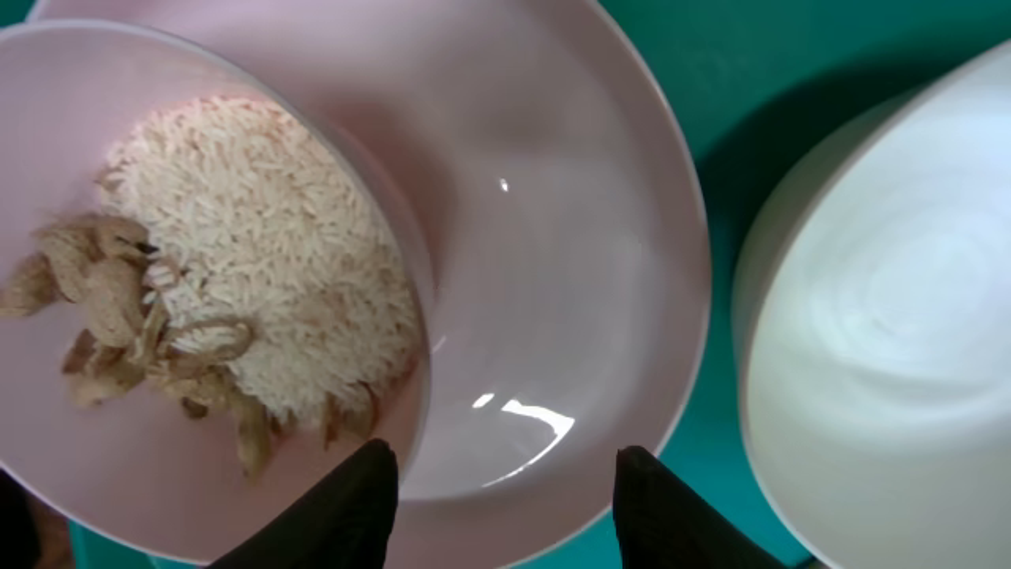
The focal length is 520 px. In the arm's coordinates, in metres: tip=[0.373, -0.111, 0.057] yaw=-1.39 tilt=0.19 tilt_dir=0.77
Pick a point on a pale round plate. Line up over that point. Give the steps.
Pale round plate: pixel (552, 237)
Going straight down, the gripper lands at: (525, 345)
Offset right in the image: about 0.006 m
Offset up in the image: about 0.032 m
Image right, in the arm's axes = (cos(yaw), sin(yaw)) = (cos(-1.39), sin(-1.39)) = (0.180, -0.984)
Image up, in the arm's axes = (-sin(yaw), cos(yaw)) = (0.984, 0.180)
Move = offset right * image right + offset up * image up = 0.006 * (0.180, -0.984) + 0.032 * (0.984, 0.180) = (0.033, 0.000) m
Goal = tip + move = (0.373, -0.111) + (0.033, 0.000) = (0.406, -0.111) m
Distance to move = sqrt(0.033^2 + 0.000^2) = 0.033 m
Already lined up (within 0.02 m)? 0.033 >= 0.02, so no
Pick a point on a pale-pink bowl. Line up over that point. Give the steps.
Pale-pink bowl: pixel (237, 237)
Going straight down, the gripper lands at: (525, 345)
Offset right in the image: about -0.074 m
Offset up in the image: about 0.032 m
Image right, in the arm's axes = (cos(yaw), sin(yaw)) = (cos(-1.39), sin(-1.39)) = (0.180, -0.984)
Image up, in the arm's axes = (-sin(yaw), cos(yaw)) = (0.984, 0.180)
Move = offset right * image right + offset up * image up = -0.074 * (0.180, -0.984) + 0.032 * (0.984, 0.180) = (0.018, 0.079) m
Goal = tip + move = (0.373, -0.111) + (0.018, 0.079) = (0.391, -0.032) m
Distance to move = sqrt(0.018^2 + 0.079^2) = 0.081 m
Already lined up (within 0.02 m)? 0.081 >= 0.02, so no
